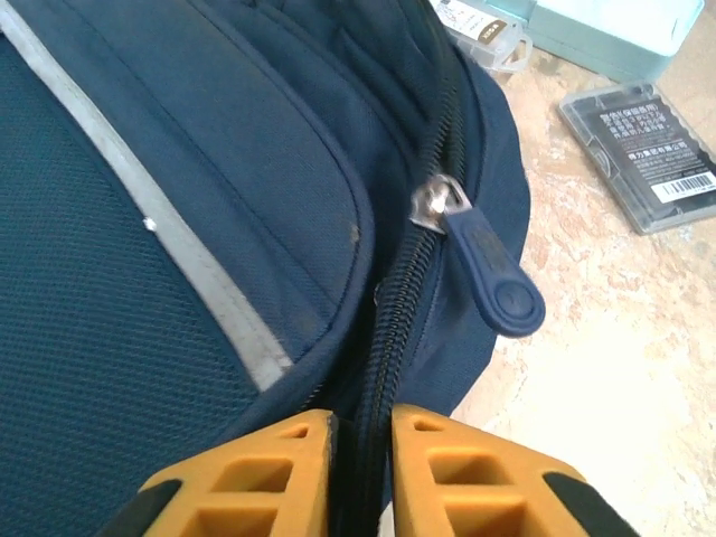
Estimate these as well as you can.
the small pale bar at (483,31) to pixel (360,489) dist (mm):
262
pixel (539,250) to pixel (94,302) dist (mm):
186
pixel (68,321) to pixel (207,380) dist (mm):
44
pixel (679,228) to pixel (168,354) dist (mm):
238
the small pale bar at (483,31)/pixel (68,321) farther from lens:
small pale bar at (483,31)
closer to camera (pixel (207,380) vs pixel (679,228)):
pixel (207,380)
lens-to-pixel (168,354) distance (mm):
112
